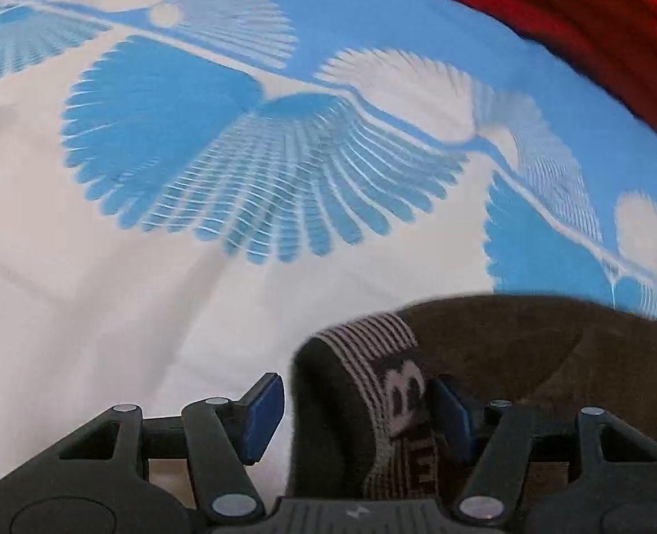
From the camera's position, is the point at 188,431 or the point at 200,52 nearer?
the point at 188,431

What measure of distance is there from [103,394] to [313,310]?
104 mm

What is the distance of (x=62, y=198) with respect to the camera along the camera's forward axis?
0.191 metres

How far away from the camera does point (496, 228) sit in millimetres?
270

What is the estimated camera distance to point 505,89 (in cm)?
40.7

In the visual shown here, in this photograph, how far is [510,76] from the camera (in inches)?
17.22

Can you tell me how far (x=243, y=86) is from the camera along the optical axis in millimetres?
278

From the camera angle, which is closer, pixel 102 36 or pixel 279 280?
pixel 279 280

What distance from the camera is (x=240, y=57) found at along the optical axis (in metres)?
0.299

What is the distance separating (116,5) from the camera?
0.305 metres

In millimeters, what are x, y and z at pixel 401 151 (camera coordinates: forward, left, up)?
(283, -50, 81)

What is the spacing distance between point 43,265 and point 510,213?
0.297 meters

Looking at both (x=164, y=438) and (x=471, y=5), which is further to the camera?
(x=471, y=5)

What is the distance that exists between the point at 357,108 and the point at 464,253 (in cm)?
13.5

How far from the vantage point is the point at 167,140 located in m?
0.233

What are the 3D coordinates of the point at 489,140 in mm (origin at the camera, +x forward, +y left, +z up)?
(330, -136, 110)

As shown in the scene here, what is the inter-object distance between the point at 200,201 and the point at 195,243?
0.027 metres

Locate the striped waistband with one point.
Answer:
(390,385)

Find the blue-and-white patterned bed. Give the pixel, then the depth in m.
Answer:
(147, 255), 0.190 m
